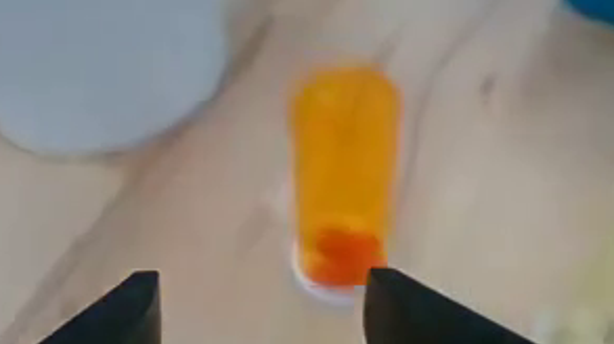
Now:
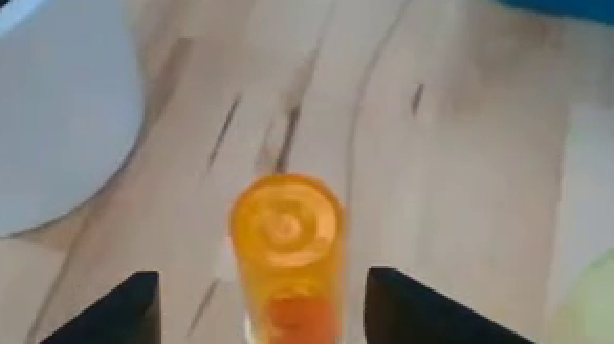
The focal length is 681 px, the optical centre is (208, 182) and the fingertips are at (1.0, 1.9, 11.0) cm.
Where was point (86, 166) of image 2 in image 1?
[162, 100]
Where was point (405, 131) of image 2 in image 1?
[472, 115]
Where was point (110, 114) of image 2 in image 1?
[191, 54]
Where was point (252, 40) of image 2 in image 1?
[335, 25]
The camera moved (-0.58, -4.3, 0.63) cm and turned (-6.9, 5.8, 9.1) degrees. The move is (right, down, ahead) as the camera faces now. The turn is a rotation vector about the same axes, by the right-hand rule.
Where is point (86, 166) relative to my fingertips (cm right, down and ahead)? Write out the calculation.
In image 1: (162, 100)
Lens distortion: small
Corrected for the turn = (162, 100) rotated by (6.9, -5.8, -9.1) degrees = (71, 28)
Shift in y = 28 - 166 = -138 px
Pixels from centre = 28 - 182 = -154 px
Depth = (focal length * move down - pixels from centre * move ahead) / shift = (681 * (-4.3) - (-154) * 0.63) / (-138) = (-2928.3 - (-97.02)) / (-138) = -2831.28 / (-138) = 20.5 cm
Right of the camera = (x - centre x) * depth / focal length = (86 - 208) * 20.5 / 681 = -3.7 cm
Down from the camera = (y - centre y) * depth / focal length = (166 - 182) * 20.5 / 681 = -0.5 cm
Offset = (right, down, depth) - fingertips = (-3.7, -0.5, 20.5) - (1.0, 1.9, 11.0) = (-4.7, -2.4, 9.5) cm
Between the fingers? no
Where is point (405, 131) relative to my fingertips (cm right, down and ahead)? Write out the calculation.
In image 1: (472, 115)
Lens distortion: small
Corrected for the turn = (472, 115) rotated by (6.9, -5.8, -9.1) degrees = (381, -1)
Shift in y = -1 - 131 = -132 px
Pixels from centre = -1 - 182 = -183 px
Depth = (focal length * move down - pixels from centre * move ahead) / shift = (681 * (-4.3) - (-183) * 0.63) / (-132) = (-2928.3 - (-115.29)) / (-132) = -2813.01 / (-132) = 21.3 cm
Right of the camera = (x - centre x) * depth / focal length = (405 - 208) * 21.3 / 681 = 6.2 cm
Down from the camera = (y - centre y) * depth / focal length = (131 - 182) * 21.3 / 681 = -1.6 cm
Offset = (right, down, depth) - fingertips = (6.2, -1.6, 21.3) - (1.0, 1.9, 11.0) = (5.2, -3.5, 10.3) cm
Between the fingers? no
